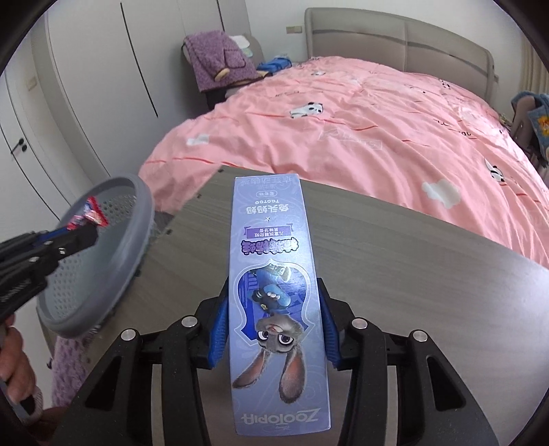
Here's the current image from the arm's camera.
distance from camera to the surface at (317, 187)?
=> 219 millimetres
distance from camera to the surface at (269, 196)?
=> 129 millimetres
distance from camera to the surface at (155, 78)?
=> 968 millimetres
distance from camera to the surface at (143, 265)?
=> 189 millimetres
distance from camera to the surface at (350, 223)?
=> 185 millimetres
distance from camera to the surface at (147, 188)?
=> 235 millimetres
